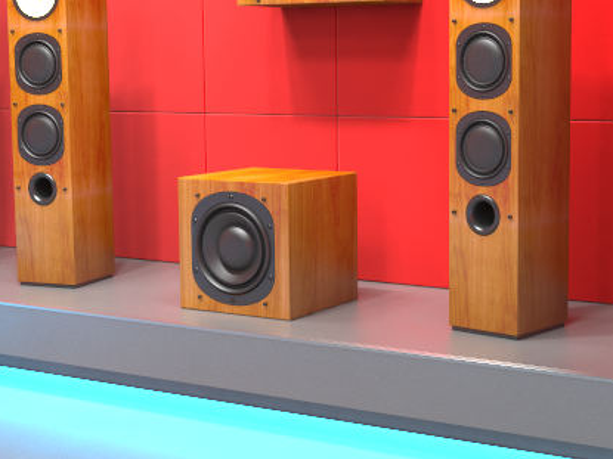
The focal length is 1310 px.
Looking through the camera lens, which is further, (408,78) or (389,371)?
(408,78)

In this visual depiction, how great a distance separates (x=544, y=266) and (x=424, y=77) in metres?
0.83

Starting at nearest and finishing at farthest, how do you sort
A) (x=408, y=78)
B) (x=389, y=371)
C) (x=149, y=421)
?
(x=389, y=371), (x=149, y=421), (x=408, y=78)

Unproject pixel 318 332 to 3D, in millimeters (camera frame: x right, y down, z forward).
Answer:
(30, 257, 3258)

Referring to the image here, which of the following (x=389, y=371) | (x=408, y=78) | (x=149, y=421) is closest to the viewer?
(x=389, y=371)

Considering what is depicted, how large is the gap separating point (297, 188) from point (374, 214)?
593mm

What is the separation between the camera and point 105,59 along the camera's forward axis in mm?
4014

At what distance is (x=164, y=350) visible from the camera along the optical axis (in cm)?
341

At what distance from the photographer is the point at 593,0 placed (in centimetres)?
349

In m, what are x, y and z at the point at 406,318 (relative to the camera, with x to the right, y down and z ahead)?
(0.26, 0.23, 3.42)

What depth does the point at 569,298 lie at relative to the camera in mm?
3629

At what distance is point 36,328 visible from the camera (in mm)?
3656

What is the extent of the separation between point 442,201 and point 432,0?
0.58 m

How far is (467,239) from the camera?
10.5 ft

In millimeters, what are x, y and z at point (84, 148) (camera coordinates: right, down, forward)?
(-662, -243, 3927)

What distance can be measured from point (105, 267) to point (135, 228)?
0.41 metres

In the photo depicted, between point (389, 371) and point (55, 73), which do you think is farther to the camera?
point (55, 73)

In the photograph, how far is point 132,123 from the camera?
14.5 feet

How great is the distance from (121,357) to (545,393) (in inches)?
47.4

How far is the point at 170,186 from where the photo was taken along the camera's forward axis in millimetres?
4349

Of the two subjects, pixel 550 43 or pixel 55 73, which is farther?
pixel 55 73

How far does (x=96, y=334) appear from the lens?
139 inches

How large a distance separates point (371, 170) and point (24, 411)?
123 cm
